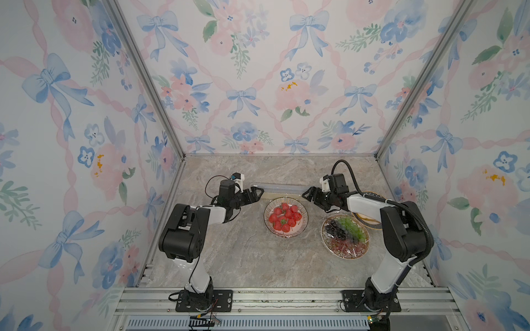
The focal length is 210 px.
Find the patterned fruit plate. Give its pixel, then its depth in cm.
(328, 246), 86.3 cm
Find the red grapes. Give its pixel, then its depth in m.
(346, 248), 0.841 m
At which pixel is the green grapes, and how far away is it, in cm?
(348, 223), 91.5 cm
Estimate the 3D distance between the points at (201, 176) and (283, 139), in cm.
50.7
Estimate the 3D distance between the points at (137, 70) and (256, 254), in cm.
91.0
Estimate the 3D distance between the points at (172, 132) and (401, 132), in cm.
122.0
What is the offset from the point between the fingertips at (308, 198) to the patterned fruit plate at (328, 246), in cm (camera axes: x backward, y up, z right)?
12.6, -18.5, 5.7
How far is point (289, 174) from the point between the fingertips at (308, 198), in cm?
21.2
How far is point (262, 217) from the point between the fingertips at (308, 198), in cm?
23.9
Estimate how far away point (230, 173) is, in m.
1.15
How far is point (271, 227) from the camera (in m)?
0.92
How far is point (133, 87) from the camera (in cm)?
83.4
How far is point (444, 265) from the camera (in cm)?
81.8
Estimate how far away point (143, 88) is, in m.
0.91
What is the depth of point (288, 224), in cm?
91.9
